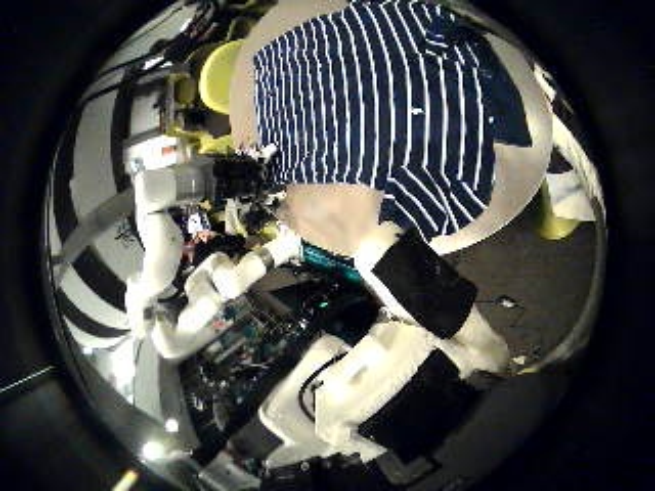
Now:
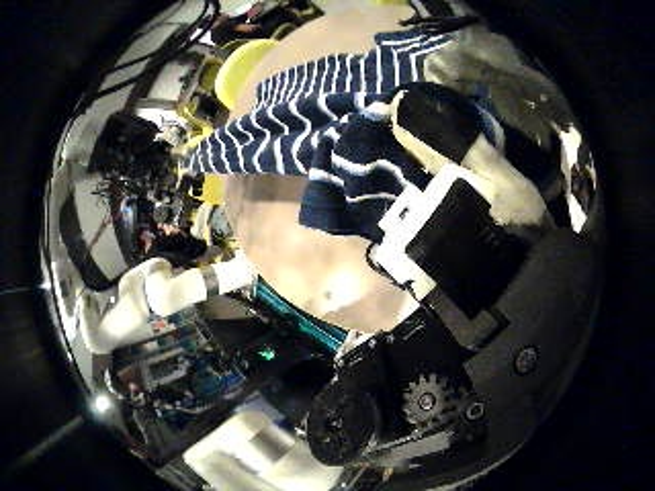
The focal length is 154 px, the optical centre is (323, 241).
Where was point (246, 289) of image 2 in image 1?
[295, 258]
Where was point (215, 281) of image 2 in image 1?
[270, 257]
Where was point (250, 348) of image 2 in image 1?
[308, 303]
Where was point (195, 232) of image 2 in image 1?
[229, 230]
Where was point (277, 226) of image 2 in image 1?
[310, 195]
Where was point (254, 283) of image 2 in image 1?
[300, 250]
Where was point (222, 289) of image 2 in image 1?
[276, 261]
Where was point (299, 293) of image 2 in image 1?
[341, 243]
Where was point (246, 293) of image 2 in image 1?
[295, 261]
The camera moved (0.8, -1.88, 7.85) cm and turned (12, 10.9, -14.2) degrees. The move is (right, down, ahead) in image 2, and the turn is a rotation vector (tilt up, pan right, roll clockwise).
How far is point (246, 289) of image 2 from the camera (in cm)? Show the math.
In image 1: (295, 258)
Lens distortion: small
Corrected for the turn = (295, 258) rotated by (-12, -10.9, 14.2) degrees = (253, 281)
Parallax in y = 281 − 289 = -8 px, too small to triangulate
Estimated depth ≈ 51.0 cm
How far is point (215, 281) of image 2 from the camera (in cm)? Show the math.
In image 1: (270, 257)
Lens distortion: too large to triangulate
Estimated depth ≈ 38.0 cm
